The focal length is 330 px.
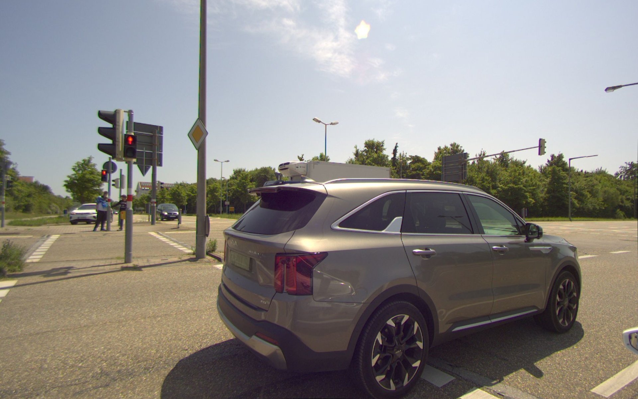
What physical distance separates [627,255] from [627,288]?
227 inches

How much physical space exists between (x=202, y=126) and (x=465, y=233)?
700cm

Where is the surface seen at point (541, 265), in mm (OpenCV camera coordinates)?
(2497, 689, 3707)

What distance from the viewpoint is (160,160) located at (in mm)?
23168

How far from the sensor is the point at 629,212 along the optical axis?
218 feet

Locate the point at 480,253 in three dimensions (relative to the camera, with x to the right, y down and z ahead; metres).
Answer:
(1.51, 0.47, 3.10)

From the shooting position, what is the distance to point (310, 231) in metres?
2.29

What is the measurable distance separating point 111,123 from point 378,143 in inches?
2196

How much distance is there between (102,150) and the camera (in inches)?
301

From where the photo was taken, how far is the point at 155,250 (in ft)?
31.1

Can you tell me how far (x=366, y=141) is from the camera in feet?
199

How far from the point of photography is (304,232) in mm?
2255

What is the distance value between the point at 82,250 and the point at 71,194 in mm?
44647

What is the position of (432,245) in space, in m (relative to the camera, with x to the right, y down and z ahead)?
(0.95, 0.36, 2.78)

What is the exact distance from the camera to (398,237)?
2.65 m

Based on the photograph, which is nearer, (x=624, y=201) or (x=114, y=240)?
(x=114, y=240)

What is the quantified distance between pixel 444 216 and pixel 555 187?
63.3 m

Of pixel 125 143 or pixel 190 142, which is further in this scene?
pixel 190 142

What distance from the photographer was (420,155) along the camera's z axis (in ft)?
182

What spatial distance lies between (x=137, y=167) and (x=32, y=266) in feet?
55.5

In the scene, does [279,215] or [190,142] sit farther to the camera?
[190,142]

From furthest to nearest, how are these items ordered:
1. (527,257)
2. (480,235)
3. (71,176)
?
(71,176) > (527,257) > (480,235)

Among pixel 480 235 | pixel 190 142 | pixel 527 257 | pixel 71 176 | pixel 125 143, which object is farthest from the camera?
pixel 71 176
